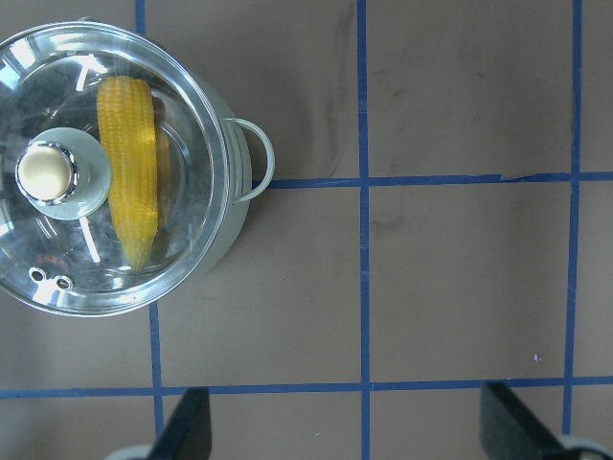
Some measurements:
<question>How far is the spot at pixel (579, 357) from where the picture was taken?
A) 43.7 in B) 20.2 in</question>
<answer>B) 20.2 in</answer>
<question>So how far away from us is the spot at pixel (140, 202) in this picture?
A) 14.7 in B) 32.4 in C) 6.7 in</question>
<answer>A) 14.7 in</answer>
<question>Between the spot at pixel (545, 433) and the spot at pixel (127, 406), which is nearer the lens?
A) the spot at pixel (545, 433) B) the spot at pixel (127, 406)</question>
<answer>A) the spot at pixel (545, 433)</answer>
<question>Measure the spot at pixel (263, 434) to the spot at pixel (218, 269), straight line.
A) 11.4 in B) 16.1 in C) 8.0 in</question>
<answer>C) 8.0 in</answer>
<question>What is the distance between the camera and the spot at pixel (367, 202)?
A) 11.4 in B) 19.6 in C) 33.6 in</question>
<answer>B) 19.6 in</answer>
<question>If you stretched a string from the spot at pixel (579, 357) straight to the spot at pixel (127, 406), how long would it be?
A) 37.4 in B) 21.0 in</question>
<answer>B) 21.0 in</answer>
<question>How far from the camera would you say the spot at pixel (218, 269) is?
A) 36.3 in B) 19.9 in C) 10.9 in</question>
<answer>B) 19.9 in</answer>
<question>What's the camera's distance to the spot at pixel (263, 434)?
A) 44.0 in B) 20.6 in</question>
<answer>B) 20.6 in</answer>
